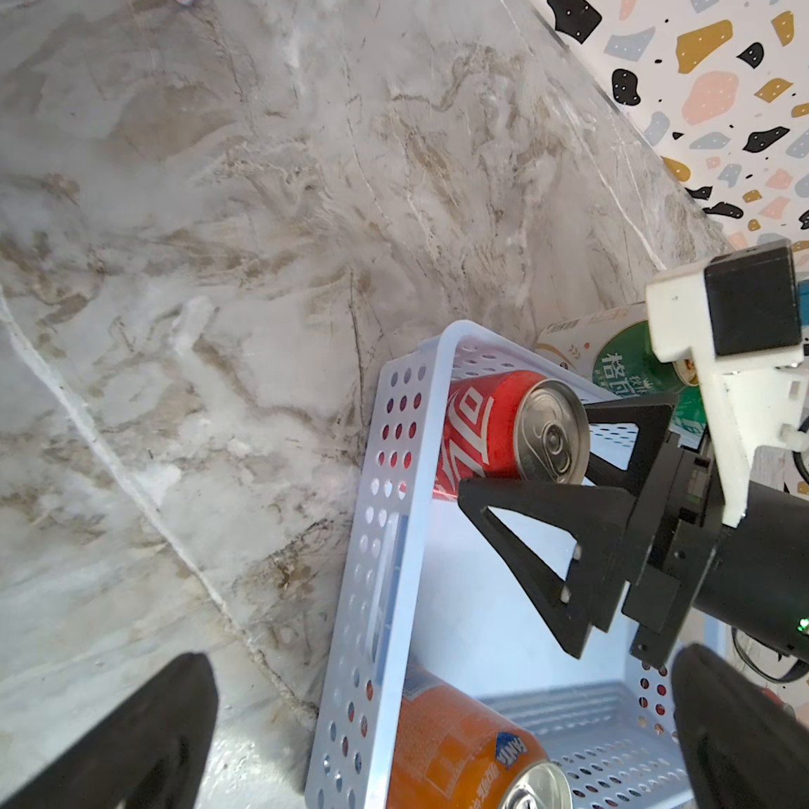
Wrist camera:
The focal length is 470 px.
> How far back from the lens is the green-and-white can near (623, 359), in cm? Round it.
I'd estimate 32 cm.
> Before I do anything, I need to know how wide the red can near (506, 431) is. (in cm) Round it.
I'd put it at 5 cm.
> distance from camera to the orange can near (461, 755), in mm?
Its depth is about 211 mm.
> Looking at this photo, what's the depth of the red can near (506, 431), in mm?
It's roughly 209 mm from the lens.
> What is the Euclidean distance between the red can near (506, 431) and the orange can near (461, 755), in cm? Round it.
~14 cm
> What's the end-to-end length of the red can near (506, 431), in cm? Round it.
7 cm or so.
